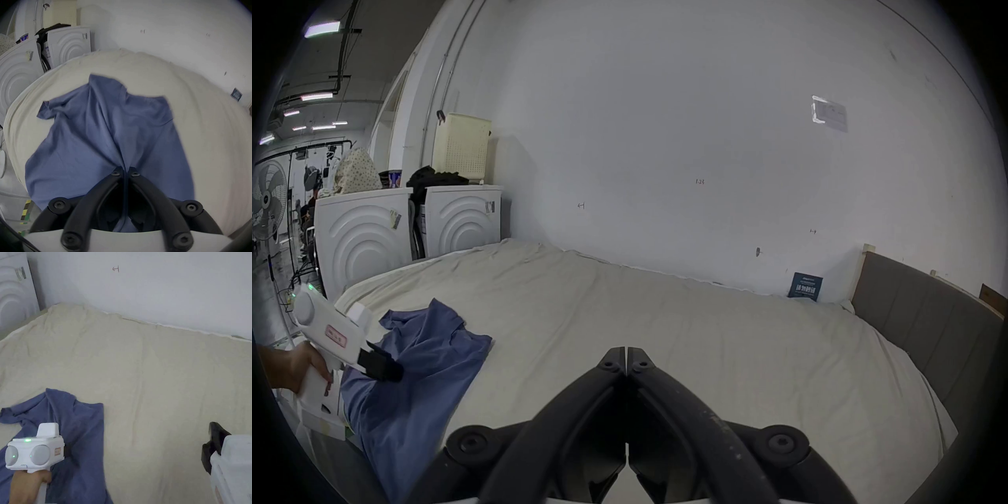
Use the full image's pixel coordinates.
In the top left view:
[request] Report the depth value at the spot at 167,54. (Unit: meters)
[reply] I'd estimate 0.711 m.
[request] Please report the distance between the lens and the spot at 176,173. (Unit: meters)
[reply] About 0.136 m from the camera.
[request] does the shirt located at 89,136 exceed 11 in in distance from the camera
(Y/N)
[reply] N
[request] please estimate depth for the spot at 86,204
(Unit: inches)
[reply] Roughly 1.7 in from the viewpoint.
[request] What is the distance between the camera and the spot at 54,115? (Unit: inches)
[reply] That's 7.3 in.
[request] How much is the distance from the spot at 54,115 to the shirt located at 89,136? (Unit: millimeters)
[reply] 121 mm
